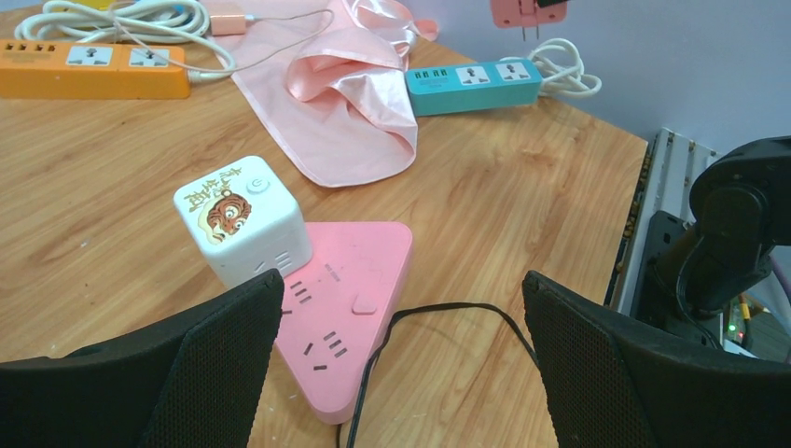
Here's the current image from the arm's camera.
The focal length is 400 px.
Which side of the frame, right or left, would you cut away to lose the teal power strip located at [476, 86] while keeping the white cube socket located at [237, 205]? right
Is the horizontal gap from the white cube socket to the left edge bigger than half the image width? no
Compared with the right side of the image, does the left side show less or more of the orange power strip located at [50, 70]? more
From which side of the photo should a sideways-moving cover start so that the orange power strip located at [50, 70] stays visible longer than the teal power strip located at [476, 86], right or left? right
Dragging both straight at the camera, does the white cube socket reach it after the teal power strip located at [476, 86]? no
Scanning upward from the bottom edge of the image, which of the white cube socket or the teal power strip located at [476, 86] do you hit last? the teal power strip
